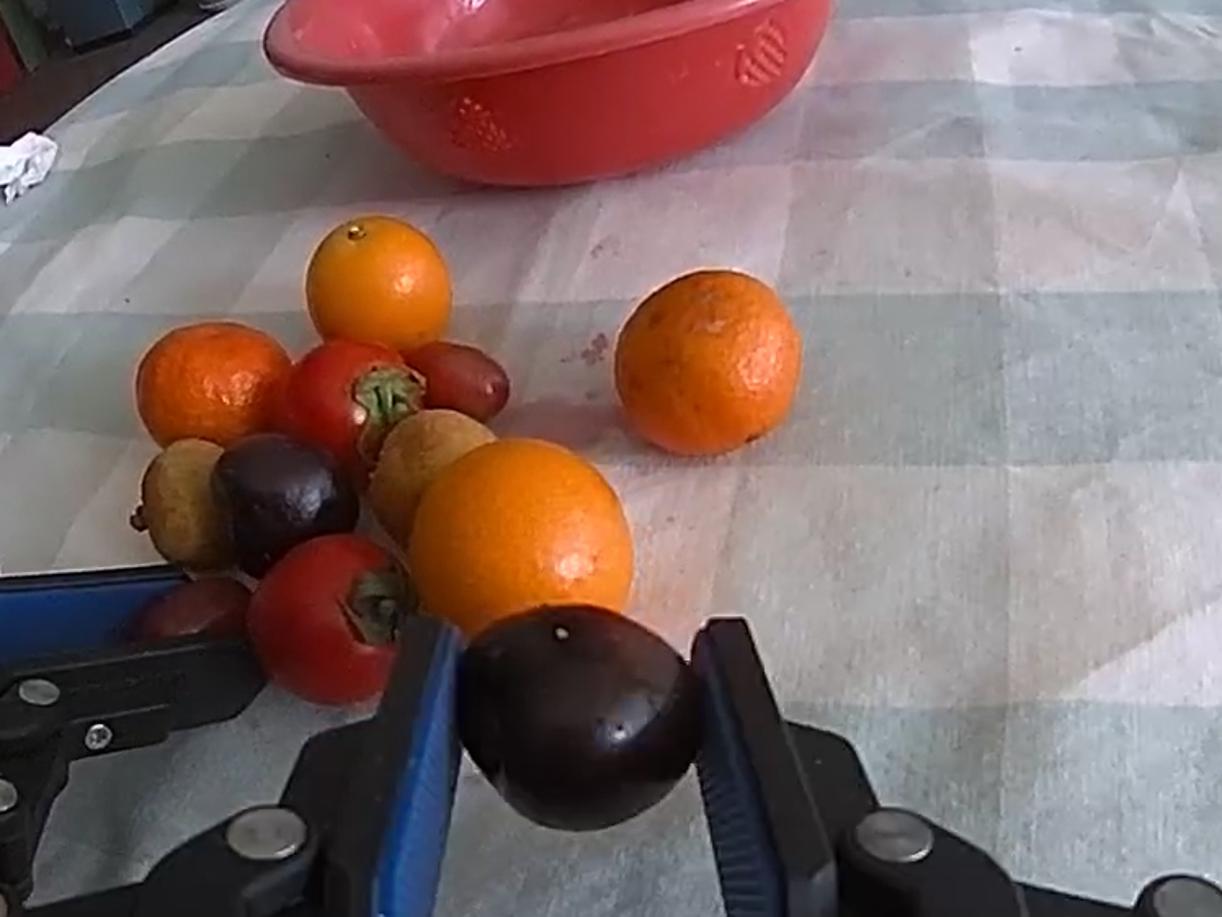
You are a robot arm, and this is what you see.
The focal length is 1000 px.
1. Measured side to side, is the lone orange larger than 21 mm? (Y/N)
Y
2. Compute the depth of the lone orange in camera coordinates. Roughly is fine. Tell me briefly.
186 mm from the camera.
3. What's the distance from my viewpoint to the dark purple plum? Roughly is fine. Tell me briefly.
Around 104 mm.
